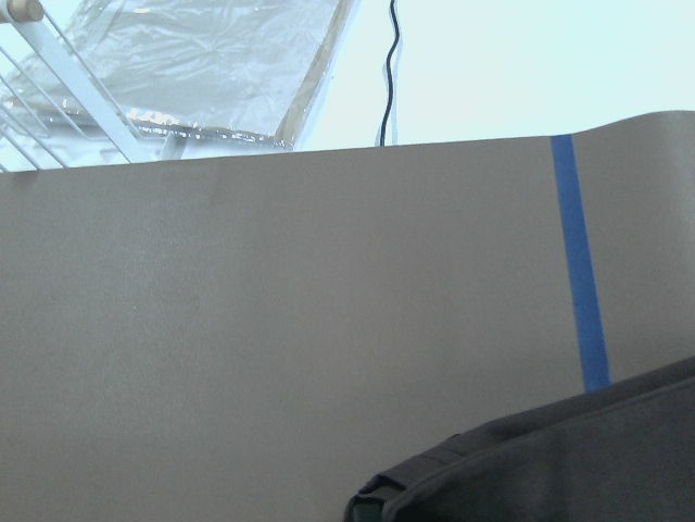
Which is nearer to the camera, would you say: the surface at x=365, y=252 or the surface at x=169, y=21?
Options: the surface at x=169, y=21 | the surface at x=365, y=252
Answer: the surface at x=365, y=252
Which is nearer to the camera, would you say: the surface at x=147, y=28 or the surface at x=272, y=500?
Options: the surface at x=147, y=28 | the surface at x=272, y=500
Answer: the surface at x=272, y=500
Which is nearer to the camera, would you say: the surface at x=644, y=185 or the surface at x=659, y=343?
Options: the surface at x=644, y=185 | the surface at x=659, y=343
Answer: the surface at x=659, y=343
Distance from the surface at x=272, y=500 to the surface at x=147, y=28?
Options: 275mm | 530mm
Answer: 530mm
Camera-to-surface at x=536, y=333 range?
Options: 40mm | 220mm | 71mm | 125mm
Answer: 220mm
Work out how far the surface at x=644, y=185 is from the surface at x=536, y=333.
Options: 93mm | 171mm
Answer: 93mm
